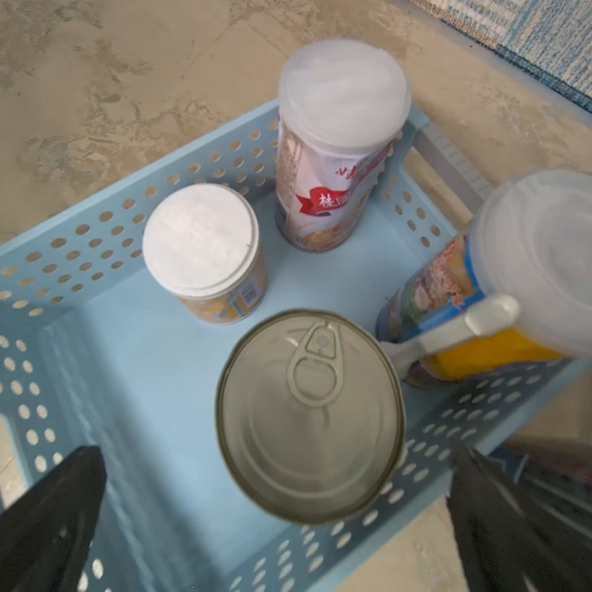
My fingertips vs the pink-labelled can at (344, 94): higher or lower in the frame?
The fingertips are lower in the frame.
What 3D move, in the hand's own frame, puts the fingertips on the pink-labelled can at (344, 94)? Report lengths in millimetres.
The TCP reaches the pink-labelled can at (344, 94) after a tool-frame translation of 34 mm to the right, 77 mm up and 140 mm forward.
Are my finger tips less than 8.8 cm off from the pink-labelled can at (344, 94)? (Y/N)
N
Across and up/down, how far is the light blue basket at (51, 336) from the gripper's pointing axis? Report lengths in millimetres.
It's 164 mm to the left and 73 mm down in the gripper's frame.
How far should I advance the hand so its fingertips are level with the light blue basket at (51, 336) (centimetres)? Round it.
That'd be 15 cm.
